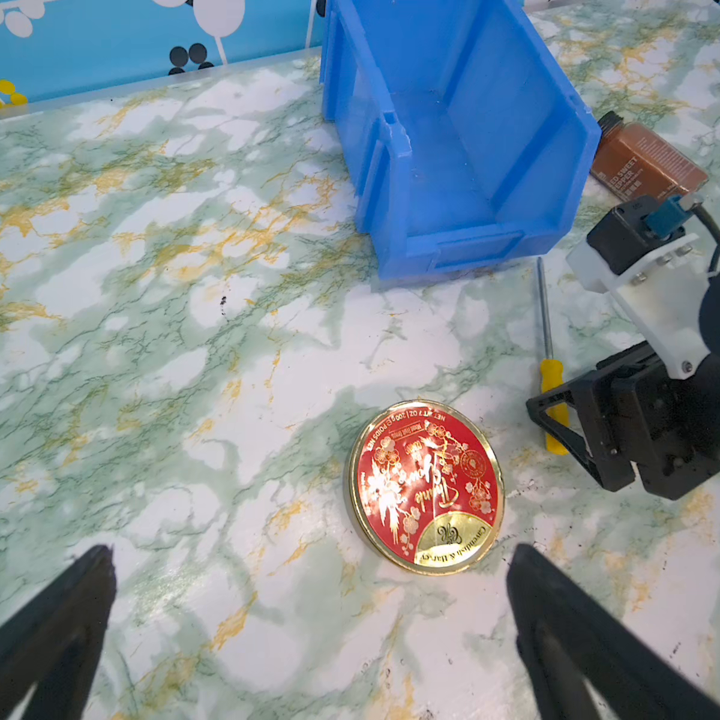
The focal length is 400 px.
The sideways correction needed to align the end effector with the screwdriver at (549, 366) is 0.201 m right.
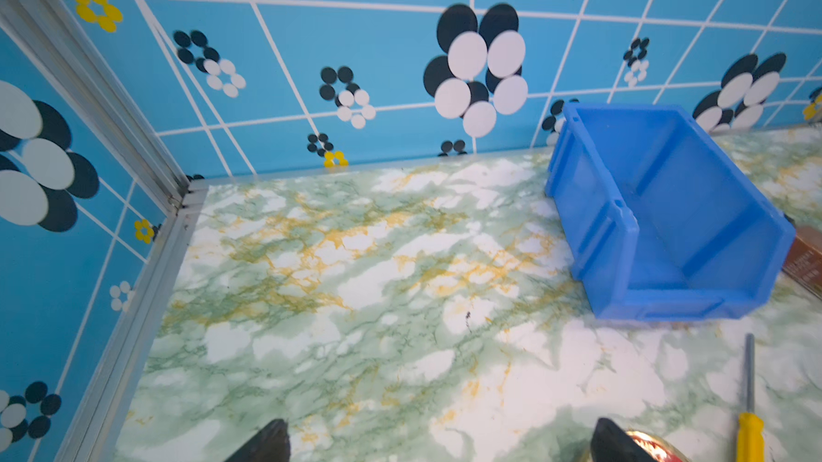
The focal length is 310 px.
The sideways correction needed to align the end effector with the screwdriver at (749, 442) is 0.273 m right.
